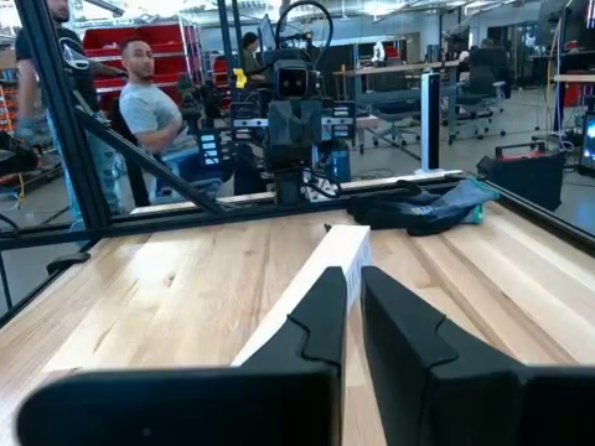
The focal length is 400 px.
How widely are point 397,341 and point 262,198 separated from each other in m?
0.763

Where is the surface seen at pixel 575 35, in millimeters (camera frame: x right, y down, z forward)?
(2377, -1605, 3271)

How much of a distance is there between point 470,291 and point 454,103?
3987 millimetres

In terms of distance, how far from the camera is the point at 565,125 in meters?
3.557

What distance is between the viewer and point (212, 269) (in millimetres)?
571

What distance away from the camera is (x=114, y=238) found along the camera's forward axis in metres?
0.739

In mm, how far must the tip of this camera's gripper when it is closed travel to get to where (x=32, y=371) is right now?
416

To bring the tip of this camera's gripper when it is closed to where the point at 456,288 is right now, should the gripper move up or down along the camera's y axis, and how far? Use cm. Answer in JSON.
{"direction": "down", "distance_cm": 5.4}

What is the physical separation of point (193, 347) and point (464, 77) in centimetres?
423.6

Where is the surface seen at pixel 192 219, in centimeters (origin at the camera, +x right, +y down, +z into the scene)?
(-19.3, -0.6, 75.9)

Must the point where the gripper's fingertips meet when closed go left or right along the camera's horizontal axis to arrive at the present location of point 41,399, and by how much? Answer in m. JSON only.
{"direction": "left", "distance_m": 0.040}

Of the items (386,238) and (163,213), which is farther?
(163,213)

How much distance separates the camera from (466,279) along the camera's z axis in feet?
1.505

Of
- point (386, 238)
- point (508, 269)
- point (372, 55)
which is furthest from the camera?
point (372, 55)

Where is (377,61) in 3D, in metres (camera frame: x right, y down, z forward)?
(0.758, -1.525, 3.752)

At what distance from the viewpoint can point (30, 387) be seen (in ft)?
1.236

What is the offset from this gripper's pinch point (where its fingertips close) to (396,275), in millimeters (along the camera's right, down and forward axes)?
(104, 45, 378)

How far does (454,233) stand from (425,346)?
56.2 centimetres

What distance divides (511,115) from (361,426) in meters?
4.464

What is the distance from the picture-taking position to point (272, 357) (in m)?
0.062

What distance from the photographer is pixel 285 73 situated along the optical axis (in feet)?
1.864

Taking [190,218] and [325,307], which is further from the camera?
[190,218]

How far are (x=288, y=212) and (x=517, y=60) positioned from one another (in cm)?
413.9

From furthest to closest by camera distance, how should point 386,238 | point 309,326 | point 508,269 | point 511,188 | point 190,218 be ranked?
1. point 511,188
2. point 190,218
3. point 386,238
4. point 508,269
5. point 309,326

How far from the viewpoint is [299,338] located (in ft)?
0.221

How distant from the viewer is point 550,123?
3588 mm

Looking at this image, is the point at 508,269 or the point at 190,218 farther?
the point at 190,218
